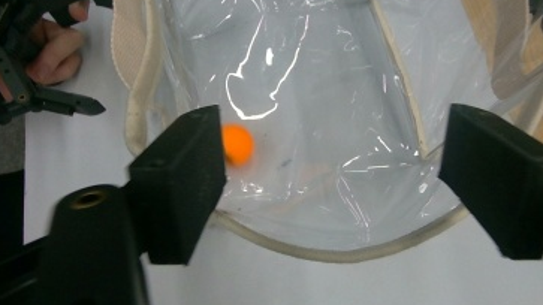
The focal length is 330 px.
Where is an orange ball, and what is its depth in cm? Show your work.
Location: (237, 136)
Edges: (235, 124), (240, 163)
Apparent size = √((240 - 235)² + (163 - 124)²) = 39 px
Real size ≈ 3.7 cm
Depth = focal length × real size / apparent size = 330 × 3.7 / 39 = 31.3 cm
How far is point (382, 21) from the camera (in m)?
0.37
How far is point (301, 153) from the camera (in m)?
0.33
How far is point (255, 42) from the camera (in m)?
0.36
